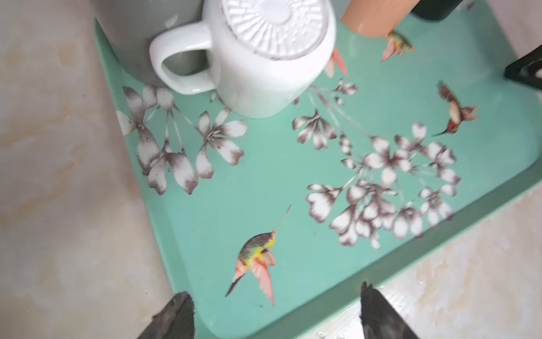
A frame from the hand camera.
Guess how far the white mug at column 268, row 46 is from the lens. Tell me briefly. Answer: 17.0 centimetres from the camera.
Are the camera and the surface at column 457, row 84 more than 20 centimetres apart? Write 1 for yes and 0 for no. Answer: 1
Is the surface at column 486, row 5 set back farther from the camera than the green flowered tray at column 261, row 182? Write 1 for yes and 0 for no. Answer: 1
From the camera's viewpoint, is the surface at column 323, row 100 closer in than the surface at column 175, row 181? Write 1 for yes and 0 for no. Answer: 0
